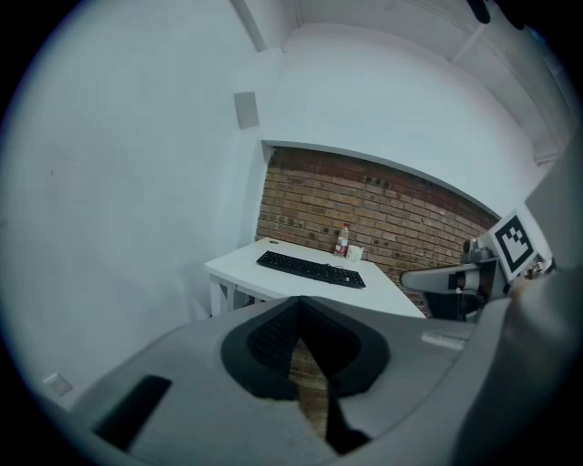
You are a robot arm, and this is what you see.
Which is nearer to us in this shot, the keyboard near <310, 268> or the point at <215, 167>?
The keyboard near <310, 268>.
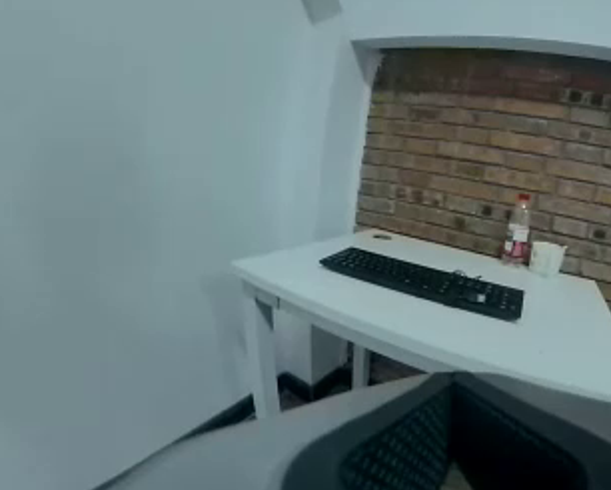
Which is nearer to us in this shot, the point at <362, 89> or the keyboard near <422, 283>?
The keyboard near <422, 283>.
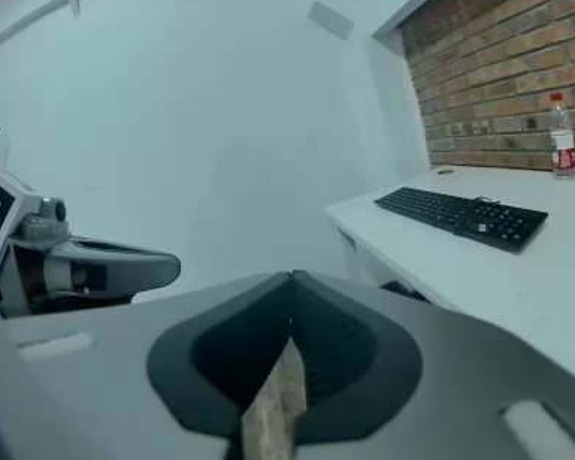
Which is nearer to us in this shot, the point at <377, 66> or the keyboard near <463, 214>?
The keyboard near <463, 214>.
